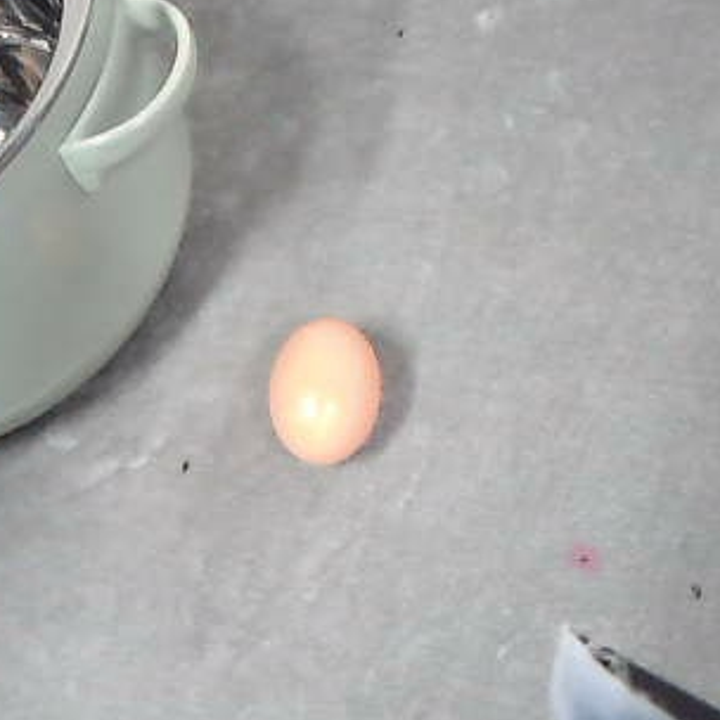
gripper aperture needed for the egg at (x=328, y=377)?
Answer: The real width of the egg at (x=328, y=377) is roughly 41 millimetres.
